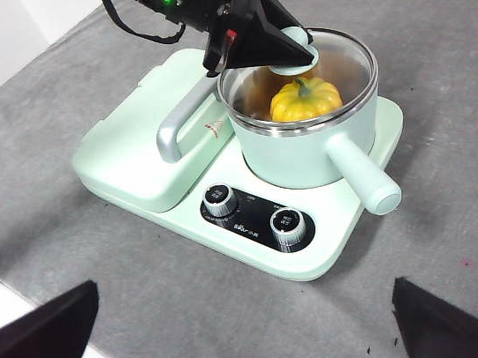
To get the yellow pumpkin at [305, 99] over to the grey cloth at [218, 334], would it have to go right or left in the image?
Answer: left
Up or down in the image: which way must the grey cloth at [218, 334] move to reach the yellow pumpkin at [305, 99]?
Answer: up
